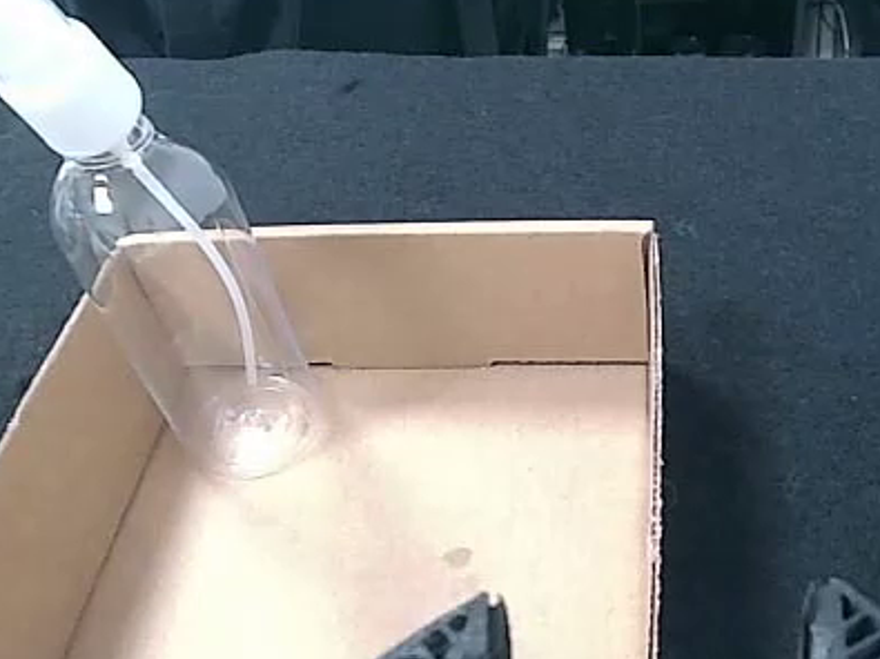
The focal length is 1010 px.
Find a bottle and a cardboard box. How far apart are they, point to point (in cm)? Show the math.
Bottle: pixel (145, 221), depth ~ 21.6 cm
Cardboard box: pixel (121, 617), depth ~ 25.1 cm
Offset in the image plane ~ 9.2 cm
Depth offset = 25.1 - 21.6 = 3.5 cm
Straight-line distance = sqrt(offset in the image plane**2 + depth offset**2) = sqrt(9.2**2 + 3.5**2) = 9.8 cm
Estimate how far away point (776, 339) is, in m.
0.291
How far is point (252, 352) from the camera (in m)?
0.244
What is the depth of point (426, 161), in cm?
35.4
